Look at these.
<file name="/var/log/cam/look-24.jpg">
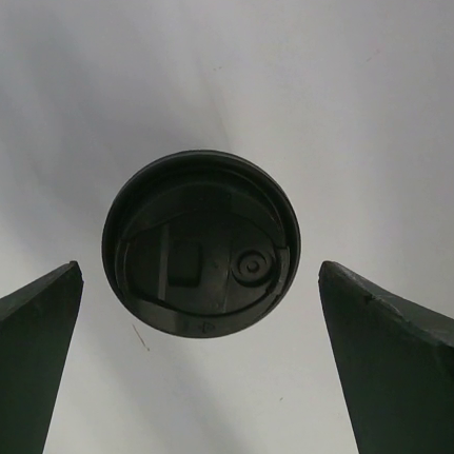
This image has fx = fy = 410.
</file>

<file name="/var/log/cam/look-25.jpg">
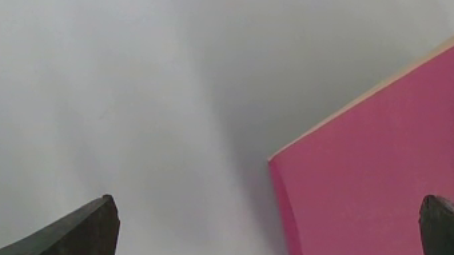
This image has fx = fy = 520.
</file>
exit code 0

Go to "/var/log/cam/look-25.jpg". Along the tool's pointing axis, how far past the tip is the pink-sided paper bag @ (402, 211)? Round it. 3 cm
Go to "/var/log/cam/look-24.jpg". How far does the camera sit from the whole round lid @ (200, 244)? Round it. 16 cm
